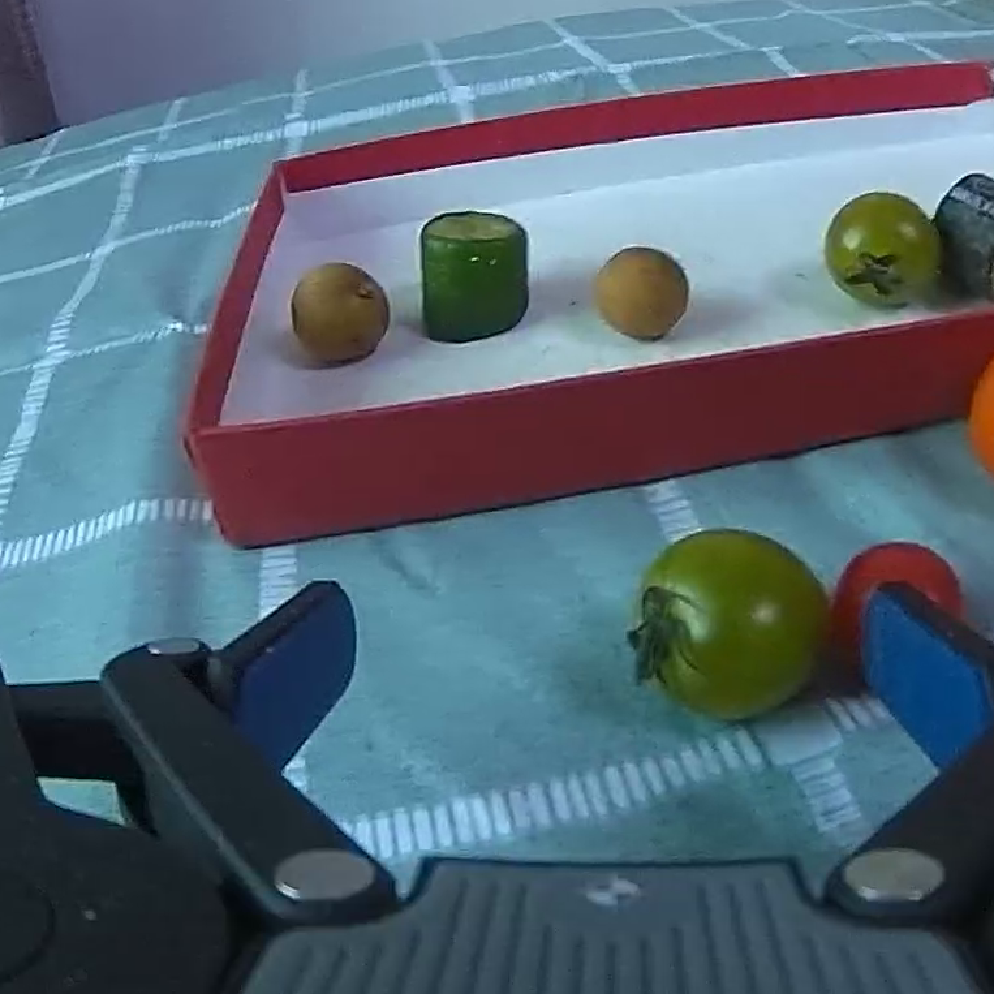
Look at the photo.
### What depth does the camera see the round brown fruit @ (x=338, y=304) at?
27.1 centimeters

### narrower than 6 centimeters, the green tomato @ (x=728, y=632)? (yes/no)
yes

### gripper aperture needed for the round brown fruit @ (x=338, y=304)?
2.9 centimeters

